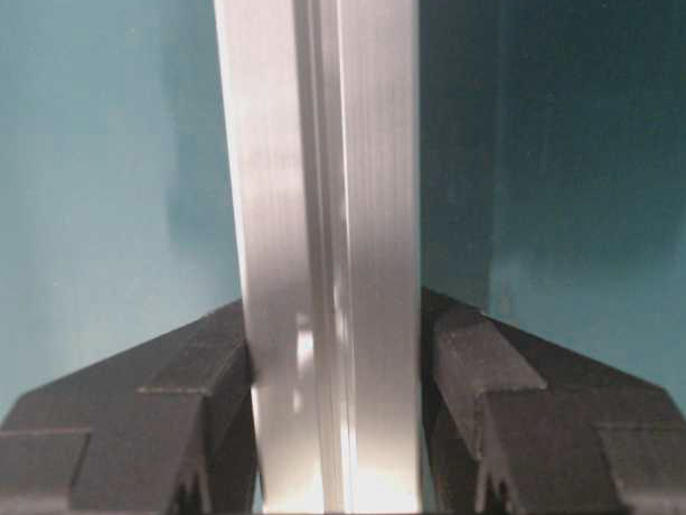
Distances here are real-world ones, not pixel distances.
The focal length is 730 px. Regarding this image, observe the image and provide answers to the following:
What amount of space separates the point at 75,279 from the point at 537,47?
12.3 centimetres

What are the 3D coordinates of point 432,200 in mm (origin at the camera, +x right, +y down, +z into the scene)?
(21, -13, 168)

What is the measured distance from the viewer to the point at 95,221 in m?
0.18

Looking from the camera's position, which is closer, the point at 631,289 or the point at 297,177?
the point at 297,177

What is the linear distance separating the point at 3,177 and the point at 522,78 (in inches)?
4.83

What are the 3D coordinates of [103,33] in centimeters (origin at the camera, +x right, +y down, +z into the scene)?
(-5.3, -5.0, 16.1)

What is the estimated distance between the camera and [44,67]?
0.16 metres

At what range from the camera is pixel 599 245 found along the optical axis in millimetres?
171

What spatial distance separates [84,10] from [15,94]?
0.03 meters

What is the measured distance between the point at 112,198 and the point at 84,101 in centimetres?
2.3

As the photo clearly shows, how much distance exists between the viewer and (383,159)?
0.366ft

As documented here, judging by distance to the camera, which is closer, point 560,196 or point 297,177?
point 297,177

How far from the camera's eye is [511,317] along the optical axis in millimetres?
179

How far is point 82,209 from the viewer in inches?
6.92

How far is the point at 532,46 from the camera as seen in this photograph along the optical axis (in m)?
0.16

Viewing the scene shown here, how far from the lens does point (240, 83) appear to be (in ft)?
0.35

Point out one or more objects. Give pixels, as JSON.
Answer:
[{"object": "rail", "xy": [317, 159]}]
